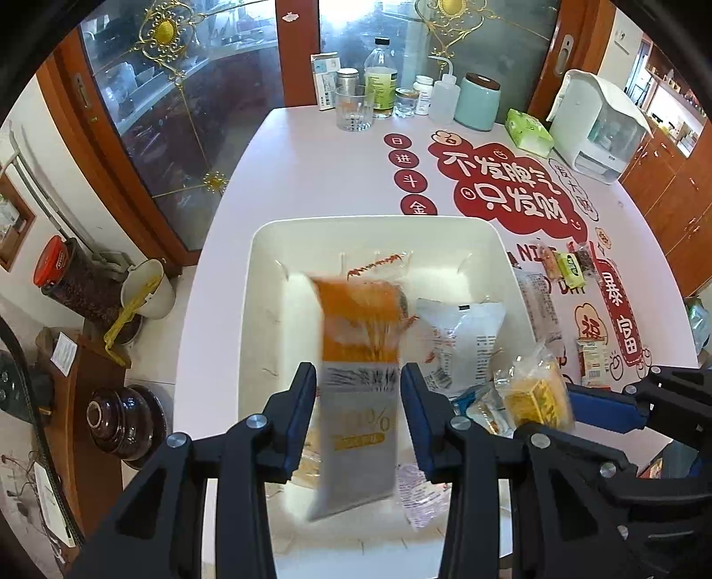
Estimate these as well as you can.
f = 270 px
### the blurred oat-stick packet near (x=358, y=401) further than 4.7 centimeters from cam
Yes.

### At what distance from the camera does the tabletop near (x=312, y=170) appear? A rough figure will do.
About 42 centimeters.

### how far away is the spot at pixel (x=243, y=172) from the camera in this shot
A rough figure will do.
About 42 centimeters.

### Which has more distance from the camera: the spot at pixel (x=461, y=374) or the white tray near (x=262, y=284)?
The white tray near (x=262, y=284).

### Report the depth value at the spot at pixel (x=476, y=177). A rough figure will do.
About 43 centimeters.

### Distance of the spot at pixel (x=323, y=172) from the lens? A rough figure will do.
About 42 centimeters.

